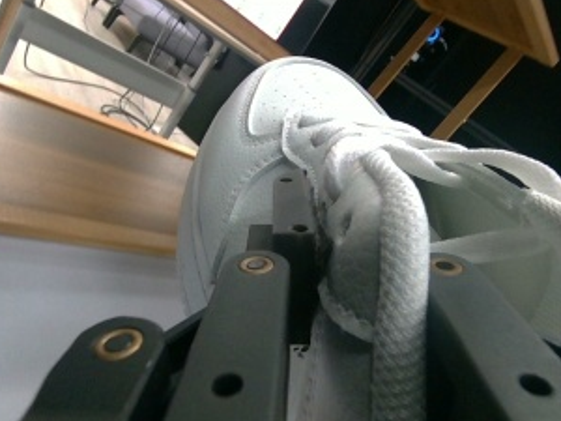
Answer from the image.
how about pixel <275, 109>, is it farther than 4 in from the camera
Yes
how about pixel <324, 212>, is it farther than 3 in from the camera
Yes
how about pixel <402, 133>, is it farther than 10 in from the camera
No
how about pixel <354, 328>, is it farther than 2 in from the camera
Yes
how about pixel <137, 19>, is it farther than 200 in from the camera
No
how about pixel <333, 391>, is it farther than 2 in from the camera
Yes
